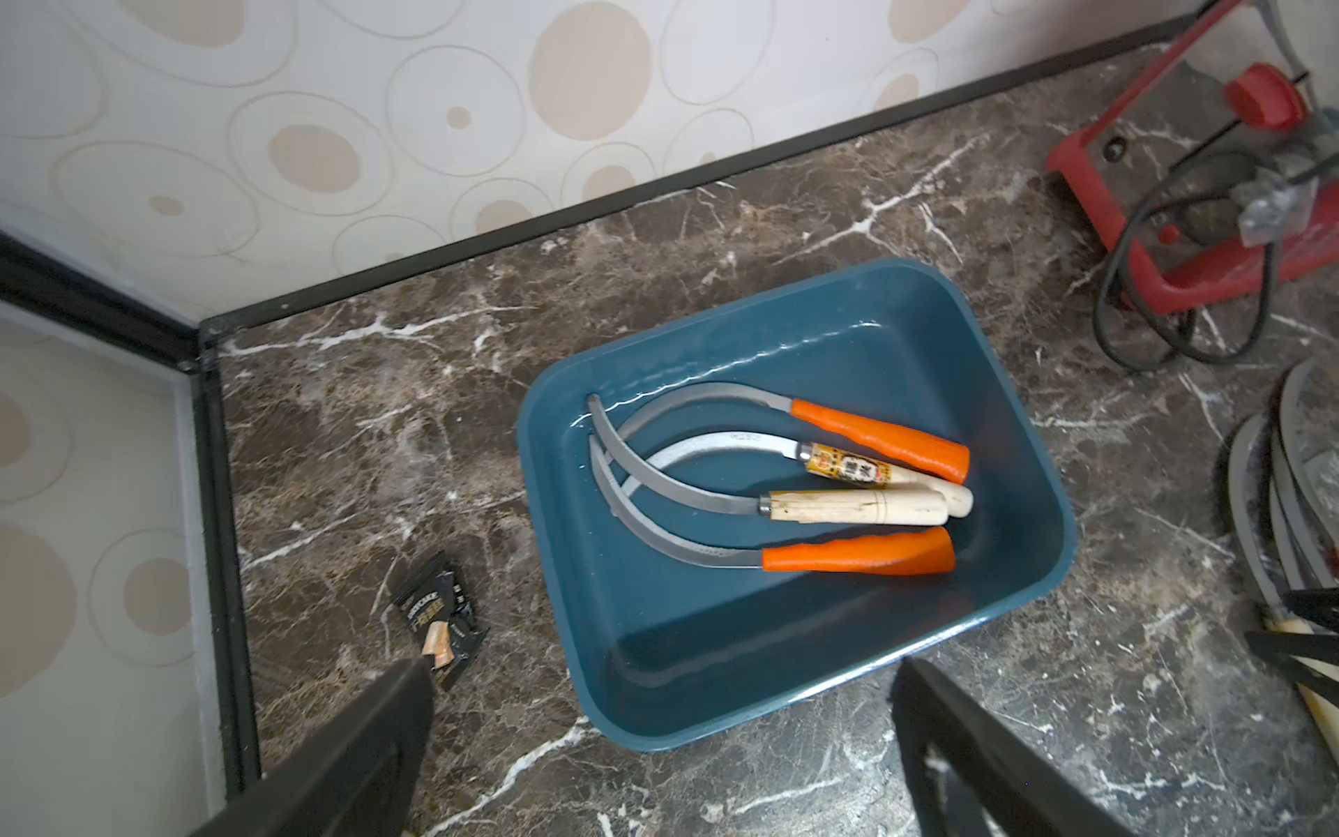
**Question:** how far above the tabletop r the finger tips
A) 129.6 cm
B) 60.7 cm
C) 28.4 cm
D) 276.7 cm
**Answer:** C)

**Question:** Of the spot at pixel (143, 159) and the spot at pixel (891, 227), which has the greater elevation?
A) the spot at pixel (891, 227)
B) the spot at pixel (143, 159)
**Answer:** B)

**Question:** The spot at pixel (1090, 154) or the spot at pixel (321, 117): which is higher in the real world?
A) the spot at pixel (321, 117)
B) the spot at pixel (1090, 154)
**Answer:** A)

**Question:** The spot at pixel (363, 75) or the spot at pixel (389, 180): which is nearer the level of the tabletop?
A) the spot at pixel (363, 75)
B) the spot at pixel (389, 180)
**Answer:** B)

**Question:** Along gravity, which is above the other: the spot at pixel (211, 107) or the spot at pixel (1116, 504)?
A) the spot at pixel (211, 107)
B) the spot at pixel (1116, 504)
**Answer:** A)

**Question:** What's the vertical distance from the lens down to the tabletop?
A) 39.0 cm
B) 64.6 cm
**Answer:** A)

